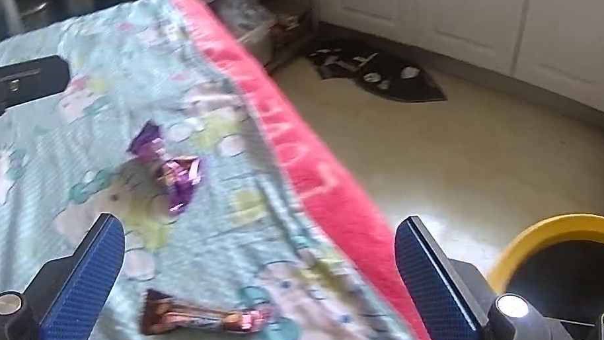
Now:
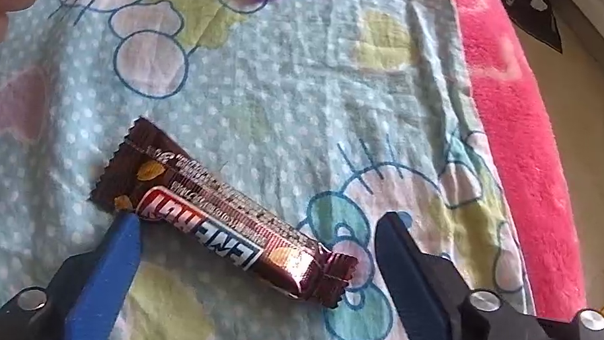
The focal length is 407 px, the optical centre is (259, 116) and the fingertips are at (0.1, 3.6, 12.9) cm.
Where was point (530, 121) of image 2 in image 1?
[347, 204]
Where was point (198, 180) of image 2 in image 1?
[184, 304]
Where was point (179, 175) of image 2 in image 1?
[175, 305]
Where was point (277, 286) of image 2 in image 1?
[236, 331]
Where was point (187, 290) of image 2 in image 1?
out of view
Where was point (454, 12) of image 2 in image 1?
[283, 169]
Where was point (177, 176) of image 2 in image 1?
[175, 305]
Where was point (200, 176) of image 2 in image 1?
[185, 302]
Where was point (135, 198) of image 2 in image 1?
[161, 322]
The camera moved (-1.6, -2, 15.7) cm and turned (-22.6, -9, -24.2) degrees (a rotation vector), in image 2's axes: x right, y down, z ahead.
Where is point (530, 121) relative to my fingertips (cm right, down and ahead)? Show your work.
In image 1: (347, 204)
Lens distortion: too large to triangulate
Estimated depth ≈ 16.1 cm
Right of the camera ≈ 12.8 cm
Down from the camera ≈ 0.3 cm
From the fingertips = (right, down, depth) - fingertips = (12.8, 0.3, 16.1) - (0.1, 3.6, 12.9) = (12.7, -3.3, 3.2) cm
Is that point where the fingertips would close? no
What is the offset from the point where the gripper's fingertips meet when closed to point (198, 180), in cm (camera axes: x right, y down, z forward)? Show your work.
In image 1: (184, 304)
Lens distortion: too large to triangulate
Estimated depth ≈ 12.3 cm
Right of the camera = (x - centre x) * depth / focal length = (198 - 259) * 12.3 / 407 = -1.8 cm
Down from the camera = (y - centre y) * depth / focal length = (180 - 116) * 12.3 / 407 = 1.9 cm
From the fingertips = (right, down, depth) - fingertips = (-1.8, 1.9, 12.3) - (0.1, 3.6, 12.9) = (-1.9, -1.7, -0.6) cm
Is that point where the fingertips would close? maybe
